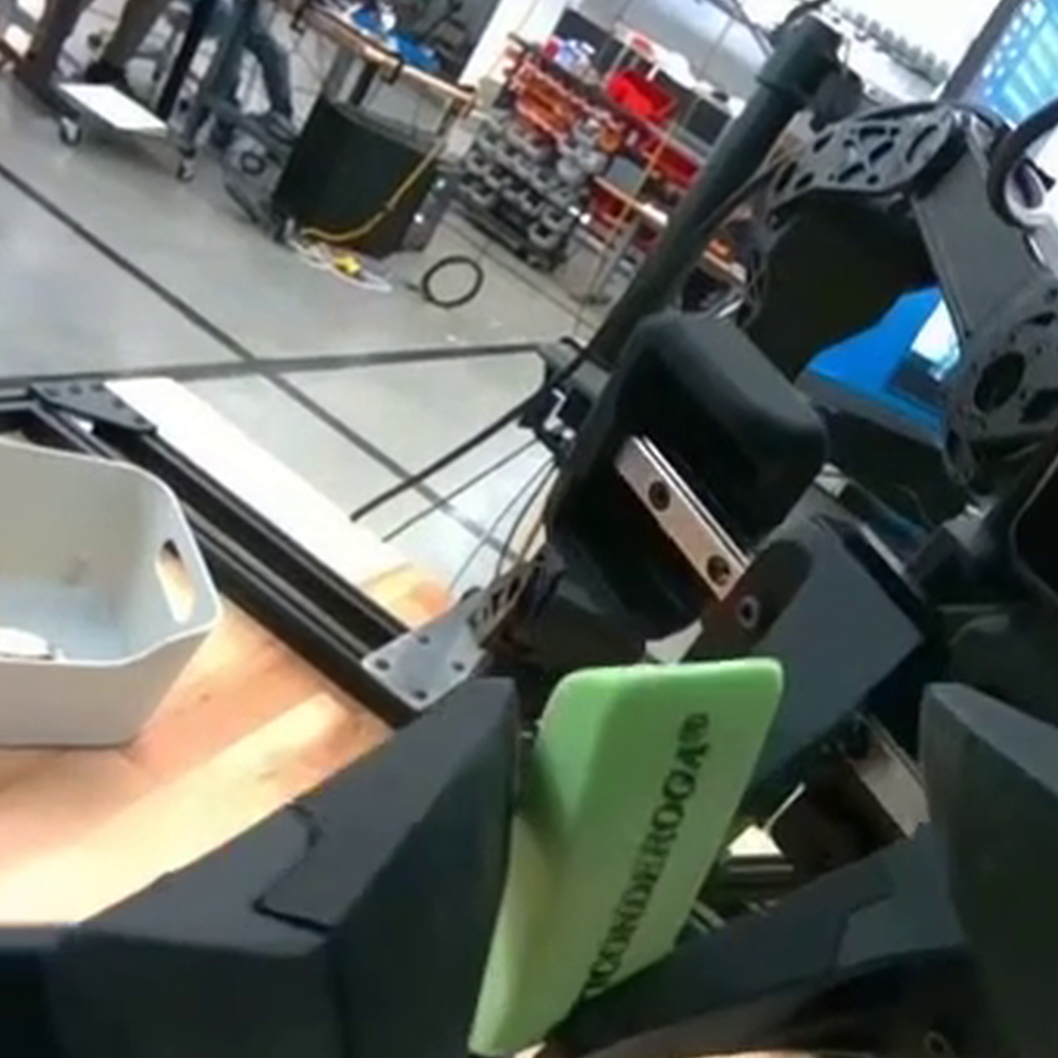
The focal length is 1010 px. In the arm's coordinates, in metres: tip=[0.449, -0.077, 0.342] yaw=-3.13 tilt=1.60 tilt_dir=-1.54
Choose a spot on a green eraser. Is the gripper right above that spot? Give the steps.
Green eraser: pixel (653, 733)
Where the gripper would land: (722, 720)
Offset right in the picture ≈ -0.008 m
Offset up in the picture ≈ -0.008 m
Picture right, in the arm's axes = (cos(yaw), sin(yaw)) = (cos(-3.13), sin(-3.13)) = (-1.000, -0.012)
Picture up, in the arm's axes = (-sin(yaw), cos(yaw)) = (0.012, -1.000)
Move = offset right * picture right + offset up * picture up = -0.008 * (-1.000, -0.012) + (-0.008) * (0.012, -1.000) = (0.008, 0.008) m
Target = tip + move = (0.449, -0.077) + (0.008, 0.008) = (0.457, -0.069) m
Distance to move = sqrt(0.008^2 + 0.008^2) = 0.011 m
Lined up (within 0.02 m)? 0.011 < 0.02, so yes
